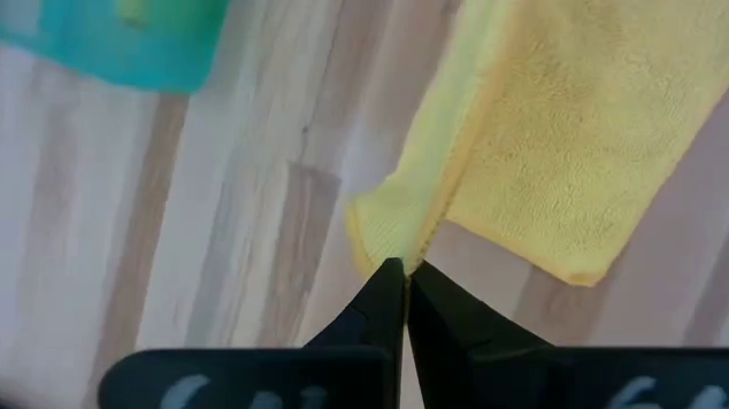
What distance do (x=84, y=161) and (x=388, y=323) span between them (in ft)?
1.108

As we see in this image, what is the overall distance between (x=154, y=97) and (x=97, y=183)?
0.292ft

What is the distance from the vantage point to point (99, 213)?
0.995 ft

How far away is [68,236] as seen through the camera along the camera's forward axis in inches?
12.33

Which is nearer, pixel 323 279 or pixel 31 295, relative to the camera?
pixel 323 279

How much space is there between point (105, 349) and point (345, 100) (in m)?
0.290

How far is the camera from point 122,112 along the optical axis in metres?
0.291

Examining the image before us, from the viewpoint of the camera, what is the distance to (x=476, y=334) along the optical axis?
0.061 m

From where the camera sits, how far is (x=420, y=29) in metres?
0.231

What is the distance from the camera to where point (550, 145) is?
0.696 ft

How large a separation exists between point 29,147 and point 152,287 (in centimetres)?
16.5

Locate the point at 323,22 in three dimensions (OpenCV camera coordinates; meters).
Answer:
(-0.027, -0.120, 0.246)

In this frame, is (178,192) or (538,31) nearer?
(538,31)

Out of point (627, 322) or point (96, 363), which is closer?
point (627, 322)

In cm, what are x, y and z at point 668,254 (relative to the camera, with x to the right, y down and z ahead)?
(17.3, 2.8, 20.7)

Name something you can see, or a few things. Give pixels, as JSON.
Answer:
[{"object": "yellow towel", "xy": [386, 233]}]

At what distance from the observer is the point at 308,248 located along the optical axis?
0.260m

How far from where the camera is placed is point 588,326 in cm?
22.0
